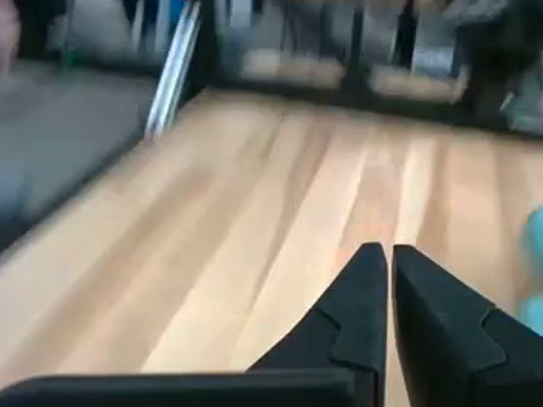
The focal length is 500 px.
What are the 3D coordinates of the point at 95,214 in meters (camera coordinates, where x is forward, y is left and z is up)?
(0.436, 0.140, -0.008)

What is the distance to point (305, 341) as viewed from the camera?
6.6 cm

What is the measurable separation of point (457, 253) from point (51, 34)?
2.045 ft

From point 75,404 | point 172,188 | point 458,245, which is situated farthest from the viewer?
point 172,188

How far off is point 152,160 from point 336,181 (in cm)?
18.1

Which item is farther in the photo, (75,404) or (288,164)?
(288,164)

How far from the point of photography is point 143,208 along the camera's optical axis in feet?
1.462

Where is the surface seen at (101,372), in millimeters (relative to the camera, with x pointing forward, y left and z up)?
(320, 98, -99)

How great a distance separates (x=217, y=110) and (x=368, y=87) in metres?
0.188

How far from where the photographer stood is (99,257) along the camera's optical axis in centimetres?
39.1

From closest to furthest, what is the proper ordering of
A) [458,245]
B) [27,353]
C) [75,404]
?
[75,404] → [27,353] → [458,245]

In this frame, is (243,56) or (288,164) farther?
(243,56)

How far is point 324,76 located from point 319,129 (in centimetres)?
12.6

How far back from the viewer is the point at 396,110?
609 millimetres

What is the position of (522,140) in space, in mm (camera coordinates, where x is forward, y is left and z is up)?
(572, -305, 77)

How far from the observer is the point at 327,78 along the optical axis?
0.670 metres

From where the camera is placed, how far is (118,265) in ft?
1.261

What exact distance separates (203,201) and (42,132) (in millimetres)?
220

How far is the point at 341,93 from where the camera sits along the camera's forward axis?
629 mm

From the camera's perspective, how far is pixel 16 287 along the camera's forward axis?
0.366m

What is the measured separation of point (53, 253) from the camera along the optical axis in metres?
0.395

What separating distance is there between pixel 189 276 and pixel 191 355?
0.071 metres

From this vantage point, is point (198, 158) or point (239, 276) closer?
point (239, 276)
